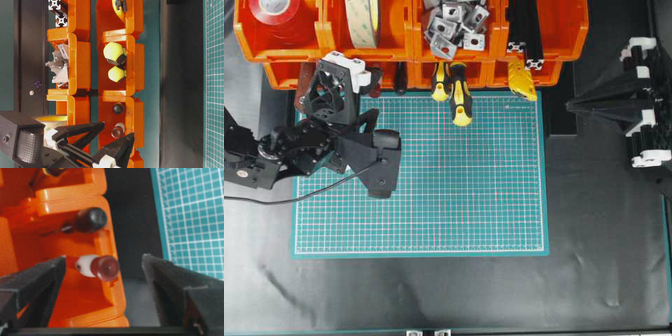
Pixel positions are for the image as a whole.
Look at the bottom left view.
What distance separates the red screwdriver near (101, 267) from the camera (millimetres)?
155 millimetres
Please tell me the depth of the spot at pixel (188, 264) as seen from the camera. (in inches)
12.0 inches
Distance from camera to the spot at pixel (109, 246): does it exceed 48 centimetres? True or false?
false
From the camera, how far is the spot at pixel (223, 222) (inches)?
10.3 inches
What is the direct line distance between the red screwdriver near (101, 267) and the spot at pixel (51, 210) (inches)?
2.4 inches
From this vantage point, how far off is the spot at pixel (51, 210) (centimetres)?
17.1 centimetres
